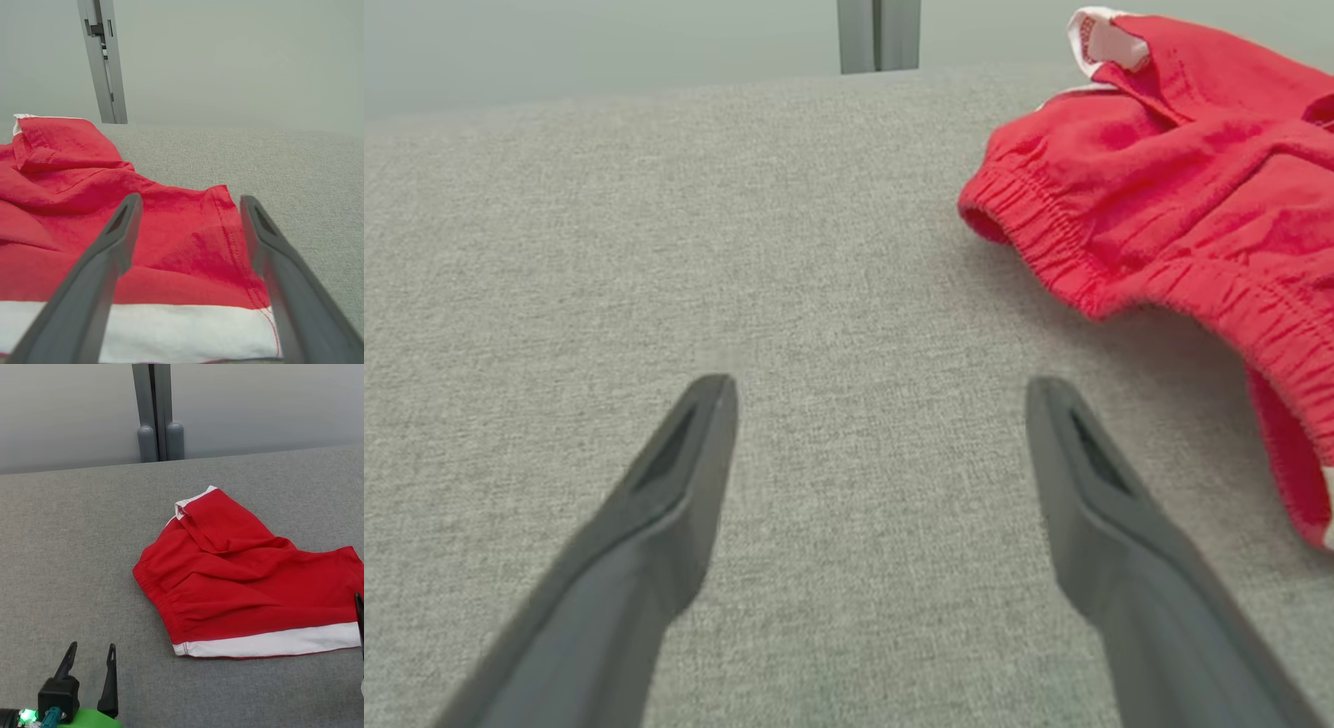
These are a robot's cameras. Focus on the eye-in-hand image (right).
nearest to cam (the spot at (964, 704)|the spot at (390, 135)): spot at (964, 704)
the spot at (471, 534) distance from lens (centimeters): 17.4
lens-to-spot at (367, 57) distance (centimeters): 60.7
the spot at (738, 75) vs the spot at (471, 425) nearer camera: spot at (471, 425)
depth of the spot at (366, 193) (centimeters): 29.9
